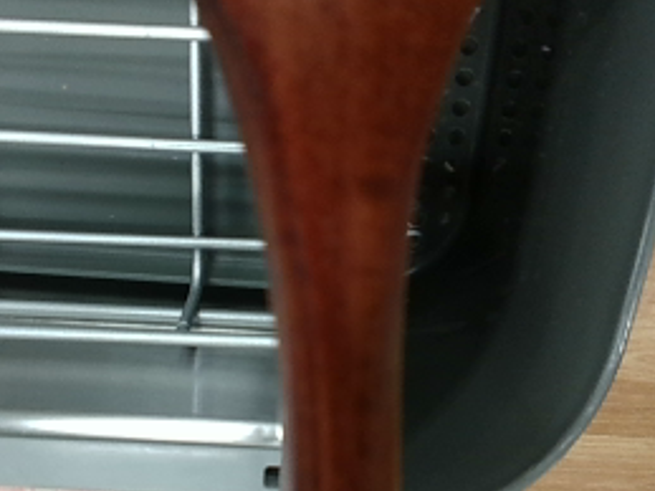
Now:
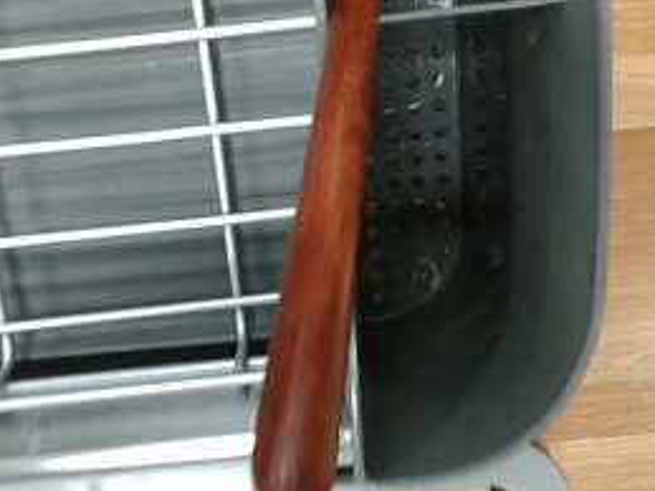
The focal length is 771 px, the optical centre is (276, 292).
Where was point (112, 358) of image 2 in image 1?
[47, 282]
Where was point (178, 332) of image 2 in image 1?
[127, 264]
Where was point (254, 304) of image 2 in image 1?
[216, 248]
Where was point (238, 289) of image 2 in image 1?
[200, 228]
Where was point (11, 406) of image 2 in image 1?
out of view
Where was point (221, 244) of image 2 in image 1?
[186, 171]
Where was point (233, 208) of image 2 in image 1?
[205, 133]
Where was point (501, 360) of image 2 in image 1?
[483, 382]
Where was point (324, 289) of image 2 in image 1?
moved
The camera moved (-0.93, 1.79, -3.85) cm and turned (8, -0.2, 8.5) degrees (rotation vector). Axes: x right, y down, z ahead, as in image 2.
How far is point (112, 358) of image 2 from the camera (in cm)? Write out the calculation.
Same point in image 1: (47, 282)
Lens distortion: small
Without the rotation = (47, 282) rotated by (-8, 0.2, -8.5) degrees = (56, 424)
Shift in y = 424 - 358 = 66 px
Pixels from centre = 424 - 292 = 132 px
Depth = (focal length · move down - pixels from centre · move ahead) / shift = (771 · 1.79 - 132 · (-3.85)) / 66 = (1380.09 - (-508.2)) / 66 = 1888.29 / 66 = 28.6 cm
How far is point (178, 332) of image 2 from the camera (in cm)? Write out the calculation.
Same point in image 1: (127, 264)
Lens distortion: small
Without the rotation = (127, 264) rotated by (-8, 0.2, -8.5) degrees = (134, 394)
Shift in y = 394 - 332 = 62 px
Pixels from centre = 394 - 292 = 102 px
Depth = (focal length · move down - pixels from centre · move ahead) / shift = (771 · 1.79 - 102 · (-3.85)) / 62 = (1380.09 - (-392.7)) / 62 = 1772.79 / 62 = 28.6 cm
